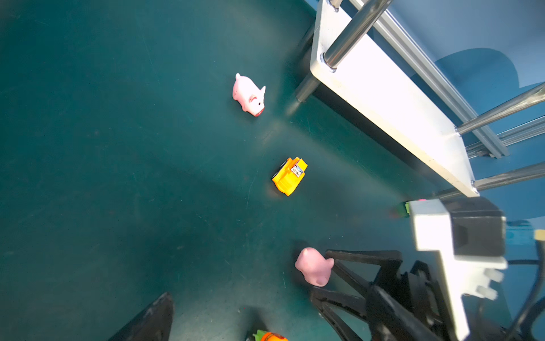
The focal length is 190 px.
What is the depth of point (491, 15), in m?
0.413
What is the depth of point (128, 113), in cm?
18.0
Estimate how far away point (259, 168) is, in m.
0.237
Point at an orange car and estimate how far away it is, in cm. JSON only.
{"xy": [286, 179], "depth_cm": 22.6}
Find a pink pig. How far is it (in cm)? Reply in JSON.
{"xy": [248, 95], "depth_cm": 23.4}
